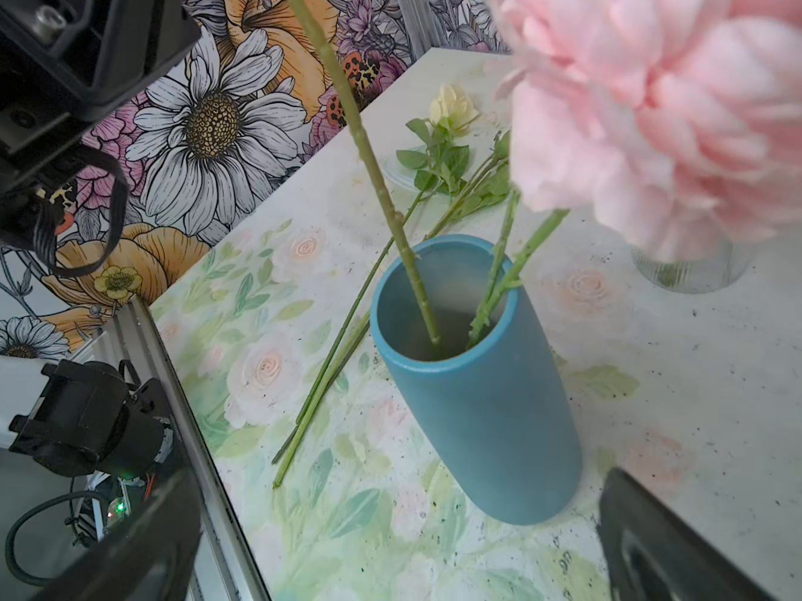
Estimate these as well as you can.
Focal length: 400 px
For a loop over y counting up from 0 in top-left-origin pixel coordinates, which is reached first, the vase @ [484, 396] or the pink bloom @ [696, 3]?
the pink bloom
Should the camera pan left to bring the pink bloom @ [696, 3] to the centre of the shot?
no
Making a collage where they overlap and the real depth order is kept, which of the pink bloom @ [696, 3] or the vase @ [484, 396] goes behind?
the vase
